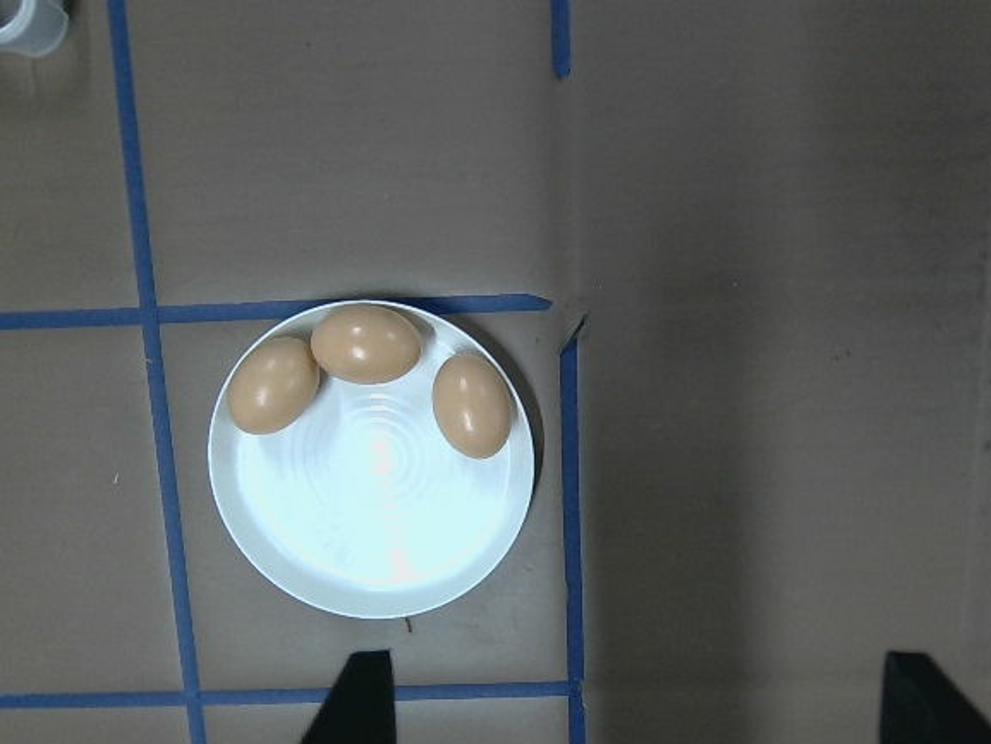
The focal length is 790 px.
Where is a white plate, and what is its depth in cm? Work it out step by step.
Position in the image: (352, 506)
Opposite edges: (208, 459), (533, 459)
Apparent size = 533 − 208 = 325 px
Physical size ≈ 18.5 cm
Distance = focal length × physical size ÷ apparent size = 790 × 18.5 ÷ 325 = 45.0 cm
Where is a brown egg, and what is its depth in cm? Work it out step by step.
Position in the image: (471, 399)
Opposite edges: (472, 354), (472, 456)
Apparent size = 456 − 354 = 102 px
Physical size ≈ 5.6 cm
Distance = focal length × physical size ÷ apparent size = 790 × 5.6 ÷ 102 = 43.4 cm
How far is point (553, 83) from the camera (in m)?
0.43
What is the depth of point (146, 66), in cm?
43.2
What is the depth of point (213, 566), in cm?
48.2
